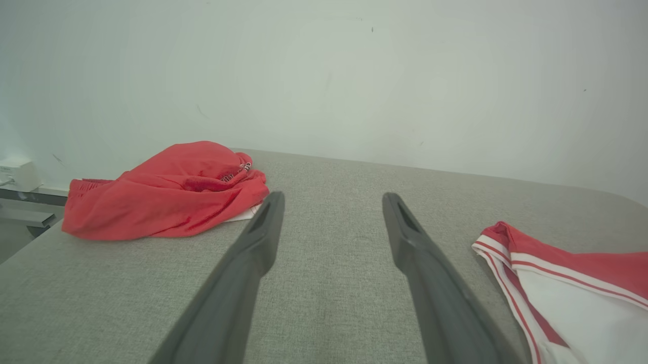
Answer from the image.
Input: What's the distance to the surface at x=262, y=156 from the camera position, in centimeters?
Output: 45.4 centimeters
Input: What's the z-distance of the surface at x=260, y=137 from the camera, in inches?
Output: 25.5 inches
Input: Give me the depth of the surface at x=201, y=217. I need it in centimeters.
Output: 26.3 centimeters
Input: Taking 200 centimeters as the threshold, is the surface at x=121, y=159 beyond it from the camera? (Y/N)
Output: N
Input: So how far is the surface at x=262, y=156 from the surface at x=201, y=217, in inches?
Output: 8.4 inches
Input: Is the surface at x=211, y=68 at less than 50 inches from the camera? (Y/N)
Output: Y
